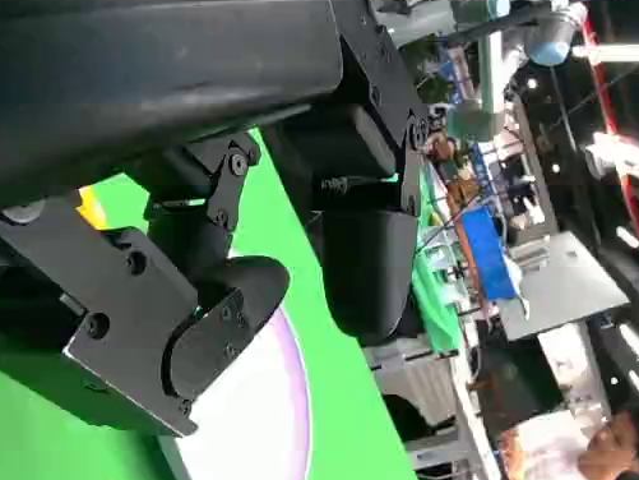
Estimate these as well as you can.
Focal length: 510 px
**Question:** Assess if the point at x=276, y=378 is at a larger distance from the camera than the point at x=602, y=170. Yes or no?
**Answer:** no

**Question:** Which has the larger distance to the camera, the point at x=631, y=224 or the point at x=458, y=266?
**Answer:** The point at x=631, y=224, I'd say.

**Question:** What distance separates the point at x=296, y=434 from the camera, in feet?
**Answer:** Close to 1.4 feet.

